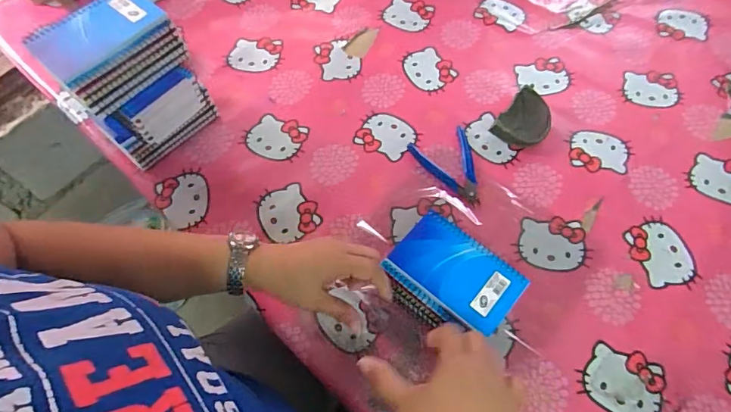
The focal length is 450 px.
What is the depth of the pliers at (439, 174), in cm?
60.4
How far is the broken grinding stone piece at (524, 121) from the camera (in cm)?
62.1
